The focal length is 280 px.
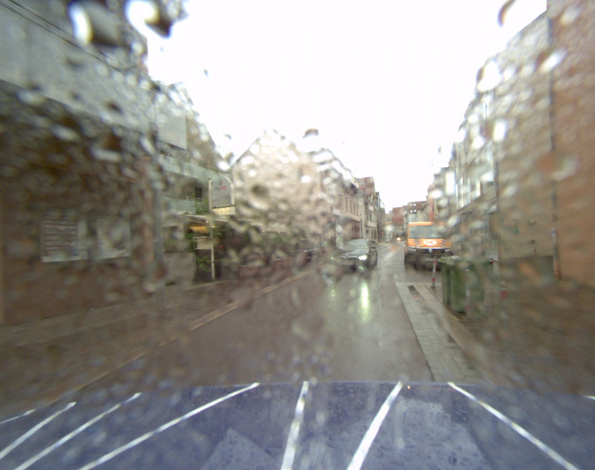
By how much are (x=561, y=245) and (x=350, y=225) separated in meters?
22.8

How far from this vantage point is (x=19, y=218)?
17.2 ft

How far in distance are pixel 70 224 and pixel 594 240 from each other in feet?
41.0

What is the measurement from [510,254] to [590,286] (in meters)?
5.54

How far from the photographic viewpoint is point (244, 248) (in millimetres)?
11683

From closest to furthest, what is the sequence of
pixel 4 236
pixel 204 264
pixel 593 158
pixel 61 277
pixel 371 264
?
pixel 4 236
pixel 61 277
pixel 593 158
pixel 204 264
pixel 371 264

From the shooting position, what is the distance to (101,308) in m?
6.45

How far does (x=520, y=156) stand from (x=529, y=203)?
2122 millimetres

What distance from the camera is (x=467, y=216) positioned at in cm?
2170

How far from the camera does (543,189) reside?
39.0 ft

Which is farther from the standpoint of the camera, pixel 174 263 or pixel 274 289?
pixel 174 263

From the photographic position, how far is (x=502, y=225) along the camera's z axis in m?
12.5

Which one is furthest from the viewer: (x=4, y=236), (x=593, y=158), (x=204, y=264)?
(x=204, y=264)

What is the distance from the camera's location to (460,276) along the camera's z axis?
5.27m

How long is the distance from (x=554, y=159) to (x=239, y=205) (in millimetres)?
15343

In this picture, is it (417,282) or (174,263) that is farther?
(174,263)

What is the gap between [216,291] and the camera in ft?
30.5

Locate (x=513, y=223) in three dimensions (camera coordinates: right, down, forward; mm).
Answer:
(9773, -509, 12342)

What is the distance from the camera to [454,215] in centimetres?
2851

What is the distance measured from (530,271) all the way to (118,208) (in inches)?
546

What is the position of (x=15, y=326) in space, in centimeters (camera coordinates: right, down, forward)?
(-497, 163, 512)

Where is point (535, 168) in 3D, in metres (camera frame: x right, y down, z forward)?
(10.47, -2.91, 12.03)

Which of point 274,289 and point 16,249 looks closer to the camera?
point 16,249
